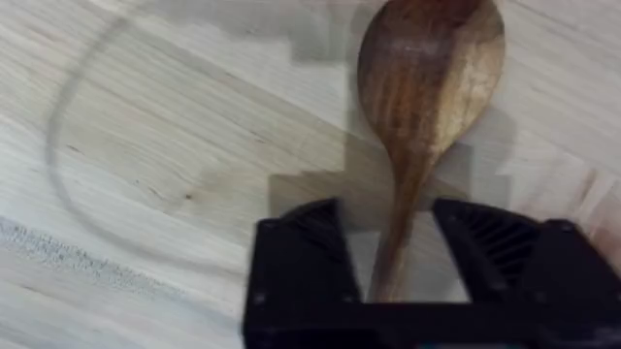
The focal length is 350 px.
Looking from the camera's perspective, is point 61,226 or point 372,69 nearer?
point 372,69

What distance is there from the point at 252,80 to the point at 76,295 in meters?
0.18

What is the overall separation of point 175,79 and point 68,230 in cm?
11.6

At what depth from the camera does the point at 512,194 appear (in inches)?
8.16

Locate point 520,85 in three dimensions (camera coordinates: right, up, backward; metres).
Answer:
(0.113, 0.049, -0.187)

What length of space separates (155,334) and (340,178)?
166 mm

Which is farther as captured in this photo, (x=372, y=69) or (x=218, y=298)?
(x=218, y=298)

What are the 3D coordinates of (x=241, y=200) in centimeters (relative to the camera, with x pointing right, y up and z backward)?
(-3.9, -1.3, -20.8)

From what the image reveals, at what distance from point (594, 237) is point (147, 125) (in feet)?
0.90

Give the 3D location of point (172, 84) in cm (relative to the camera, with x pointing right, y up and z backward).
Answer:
(-7.2, 4.9, -18.7)

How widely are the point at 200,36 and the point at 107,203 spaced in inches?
4.40

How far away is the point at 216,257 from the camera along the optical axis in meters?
0.22

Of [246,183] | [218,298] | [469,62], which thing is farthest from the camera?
[218,298]

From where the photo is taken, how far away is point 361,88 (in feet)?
0.60

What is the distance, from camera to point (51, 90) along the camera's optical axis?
18.8 cm

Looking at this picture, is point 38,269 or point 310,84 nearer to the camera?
point 310,84

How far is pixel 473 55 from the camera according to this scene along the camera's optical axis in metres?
0.17

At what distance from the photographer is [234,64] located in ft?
0.60

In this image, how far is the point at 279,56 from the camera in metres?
0.18

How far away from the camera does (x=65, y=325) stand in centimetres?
23.7

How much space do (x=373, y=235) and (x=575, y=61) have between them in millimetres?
141

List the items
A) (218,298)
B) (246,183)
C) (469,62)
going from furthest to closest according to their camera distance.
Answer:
(218,298) > (246,183) > (469,62)

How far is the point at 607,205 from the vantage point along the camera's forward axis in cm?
21.0
